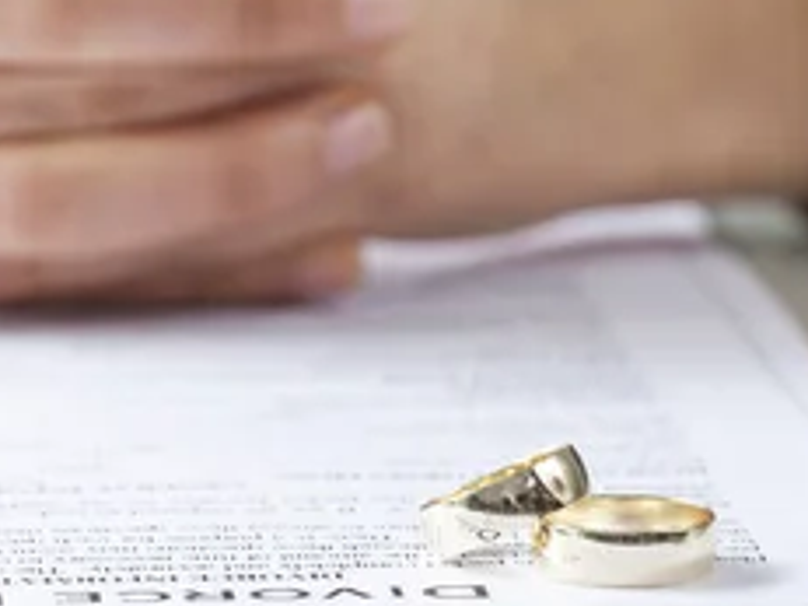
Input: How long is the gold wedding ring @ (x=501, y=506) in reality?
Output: 21 millimetres.
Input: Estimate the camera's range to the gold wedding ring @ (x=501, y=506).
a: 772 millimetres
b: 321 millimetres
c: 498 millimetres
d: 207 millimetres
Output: c
